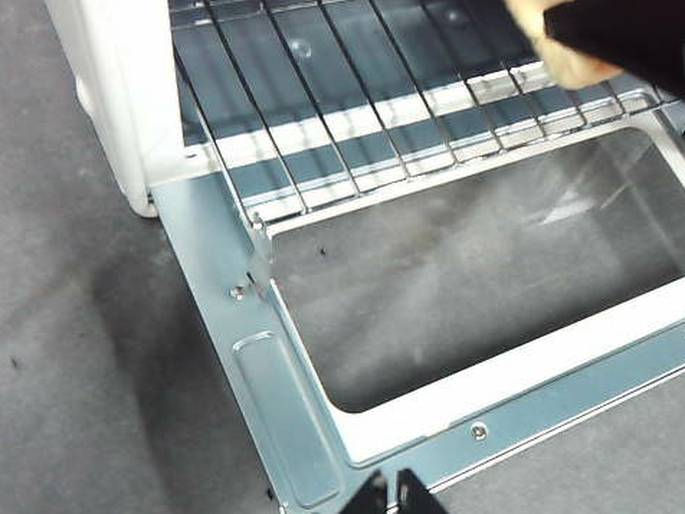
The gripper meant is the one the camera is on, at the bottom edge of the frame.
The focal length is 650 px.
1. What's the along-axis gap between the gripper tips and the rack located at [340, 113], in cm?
approx. 21 cm
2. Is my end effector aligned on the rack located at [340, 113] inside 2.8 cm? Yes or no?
no
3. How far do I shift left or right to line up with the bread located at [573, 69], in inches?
3 in to the right
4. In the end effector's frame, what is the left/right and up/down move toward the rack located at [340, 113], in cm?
3 cm to the left and 6 cm up
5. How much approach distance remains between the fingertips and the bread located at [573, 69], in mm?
approx. 167 mm
